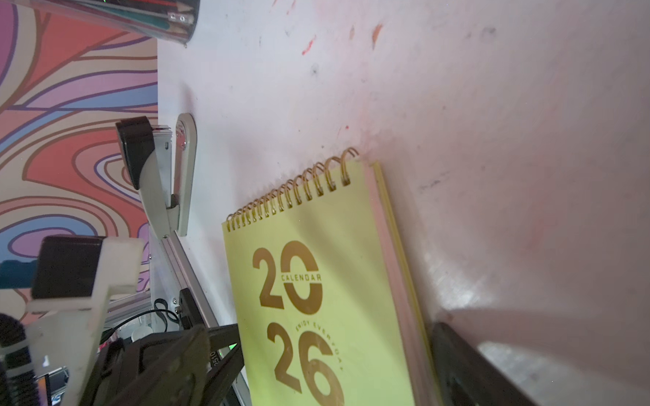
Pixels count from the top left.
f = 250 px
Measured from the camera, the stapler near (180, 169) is 27cm away.
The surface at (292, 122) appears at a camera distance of 14cm.
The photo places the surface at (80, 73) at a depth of 31cm.
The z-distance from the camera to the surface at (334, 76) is 11cm.
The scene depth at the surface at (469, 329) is 9cm.
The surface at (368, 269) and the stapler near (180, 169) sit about 25cm from each other.
